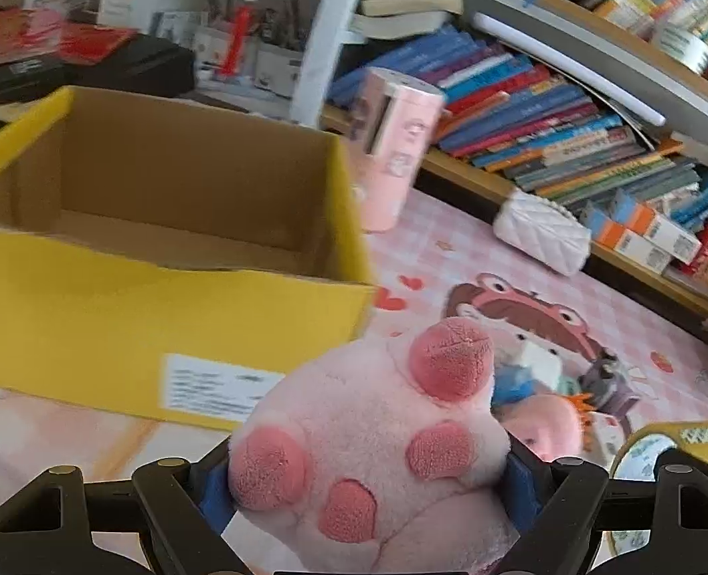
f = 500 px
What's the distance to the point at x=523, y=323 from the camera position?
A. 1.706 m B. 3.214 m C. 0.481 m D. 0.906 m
C.

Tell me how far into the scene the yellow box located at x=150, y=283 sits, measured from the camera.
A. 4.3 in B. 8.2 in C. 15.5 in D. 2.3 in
B.

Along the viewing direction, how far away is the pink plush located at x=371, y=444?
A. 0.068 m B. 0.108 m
B.

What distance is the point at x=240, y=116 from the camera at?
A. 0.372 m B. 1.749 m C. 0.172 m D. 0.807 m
A.

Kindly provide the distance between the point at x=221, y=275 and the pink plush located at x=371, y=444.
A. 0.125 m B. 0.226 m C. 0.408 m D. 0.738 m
A.

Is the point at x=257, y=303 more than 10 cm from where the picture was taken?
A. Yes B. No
A.

